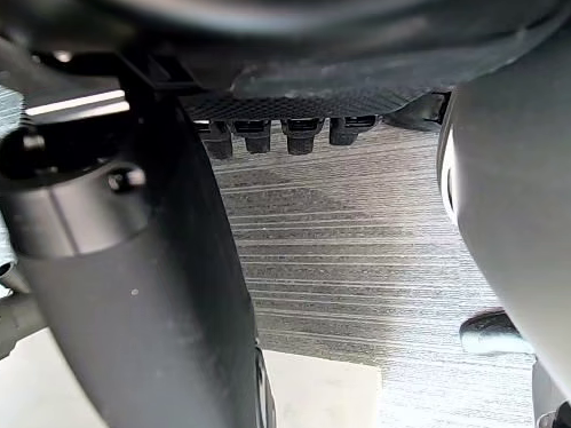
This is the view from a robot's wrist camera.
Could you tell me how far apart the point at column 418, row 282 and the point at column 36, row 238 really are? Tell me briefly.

Around 71.2cm.

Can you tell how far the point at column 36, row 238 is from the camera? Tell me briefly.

5.0cm from the camera.

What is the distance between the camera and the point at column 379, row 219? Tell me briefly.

Maybe 68.5cm.

